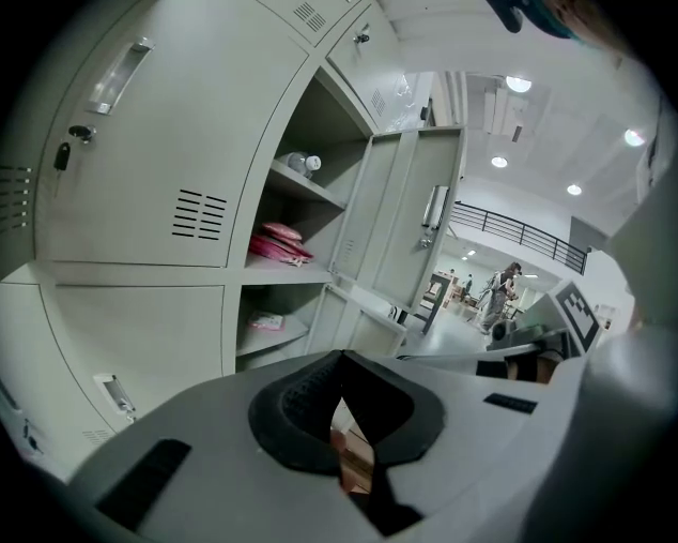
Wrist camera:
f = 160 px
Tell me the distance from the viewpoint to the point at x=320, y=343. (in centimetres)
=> roughly 46.8 cm
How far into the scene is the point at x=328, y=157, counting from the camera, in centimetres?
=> roughly 53.0 cm
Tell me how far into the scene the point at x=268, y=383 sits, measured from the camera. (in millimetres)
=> roughly 63 mm
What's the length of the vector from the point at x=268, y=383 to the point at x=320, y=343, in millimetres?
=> roughly 440 mm
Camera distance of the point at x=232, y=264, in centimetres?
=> roughly 23.3 cm
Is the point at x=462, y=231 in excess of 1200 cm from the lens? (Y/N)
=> N
